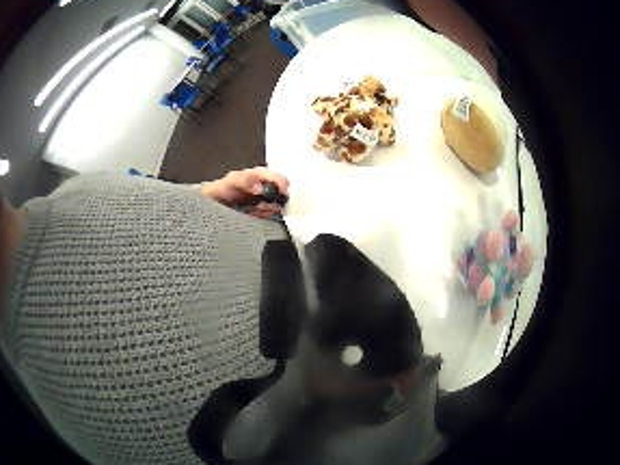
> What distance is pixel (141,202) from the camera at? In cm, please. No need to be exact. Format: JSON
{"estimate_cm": 10}
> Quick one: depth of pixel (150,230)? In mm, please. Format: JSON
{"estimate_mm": 90}
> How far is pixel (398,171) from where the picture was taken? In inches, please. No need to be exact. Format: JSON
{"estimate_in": 9}
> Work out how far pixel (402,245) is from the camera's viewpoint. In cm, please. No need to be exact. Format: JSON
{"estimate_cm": 21}
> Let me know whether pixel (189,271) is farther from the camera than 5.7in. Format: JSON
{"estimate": false}
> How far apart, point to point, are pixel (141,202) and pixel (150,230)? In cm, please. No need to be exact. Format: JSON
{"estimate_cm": 3}
